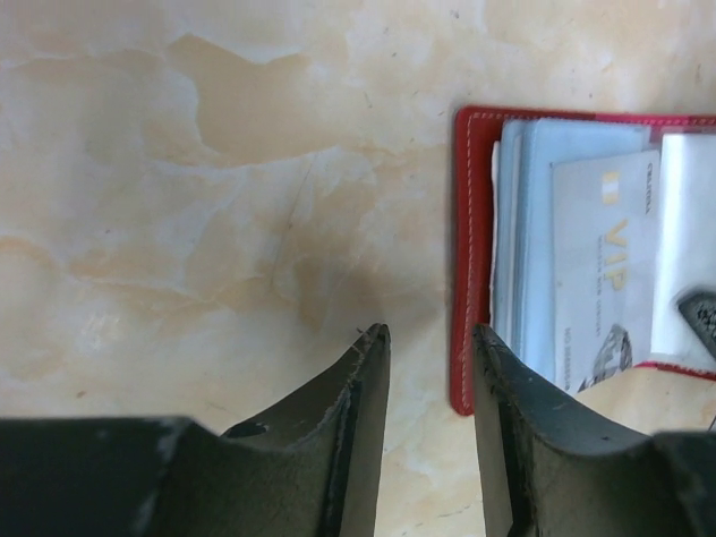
How far left/right must the TCP travel to sit in line with the red card holder at [478, 121]?
Answer:
15 millimeters right
Would you say the pale VIP credit card at [605, 187] is less than 50 millimeters from the gripper's fingertips? Answer yes or no.
Answer:
no
How far must the jaws travel forward to reach the level of the red card holder at [478, 121]?
Answer:
52 millimeters
